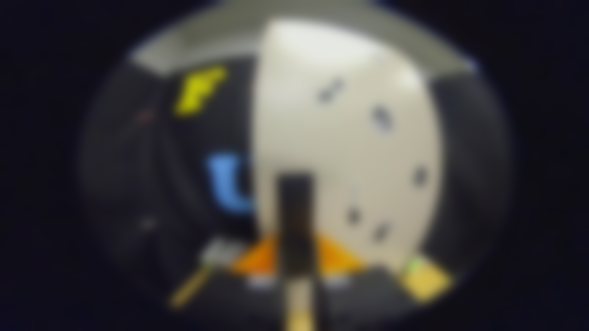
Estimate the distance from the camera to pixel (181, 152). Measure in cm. The z-distance from the camera to pixel (181, 152) is 61.6 centimetres.
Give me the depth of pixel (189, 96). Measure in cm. The distance from the camera to pixel (189, 96) is 64.7 centimetres.
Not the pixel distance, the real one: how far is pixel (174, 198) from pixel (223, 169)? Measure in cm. Pixel (223, 169) lies at a distance from pixel (174, 198) of about 34.7 centimetres.
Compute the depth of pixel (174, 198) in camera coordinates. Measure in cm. Pixel (174, 198) has a depth from the camera of 58.3 centimetres.
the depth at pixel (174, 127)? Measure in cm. From the look of it, pixel (174, 127) is 60.6 centimetres from the camera.
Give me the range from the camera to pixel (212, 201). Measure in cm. The distance from the camera to pixel (212, 201) is 64.0 centimetres.
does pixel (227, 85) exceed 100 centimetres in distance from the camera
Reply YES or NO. NO
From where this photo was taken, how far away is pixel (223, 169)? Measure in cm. The camera sees pixel (223, 169) at a depth of 65.0 centimetres.
